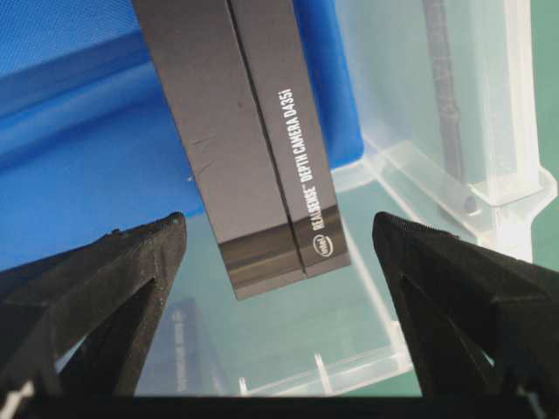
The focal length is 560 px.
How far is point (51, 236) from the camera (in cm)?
31.4
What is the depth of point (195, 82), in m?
0.199
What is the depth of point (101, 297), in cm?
11.1
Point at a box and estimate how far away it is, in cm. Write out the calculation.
Pixel: (254, 148)
Opposite edges: (185, 150), (316, 109)
Span in the image = √((316 − 185)² + (150 − 109)²) = 137 px
Actual span ≈ 5.2 cm
Depth = focal length × actual span / span in the image = 560 × 5.2 / 137 = 21.3 cm
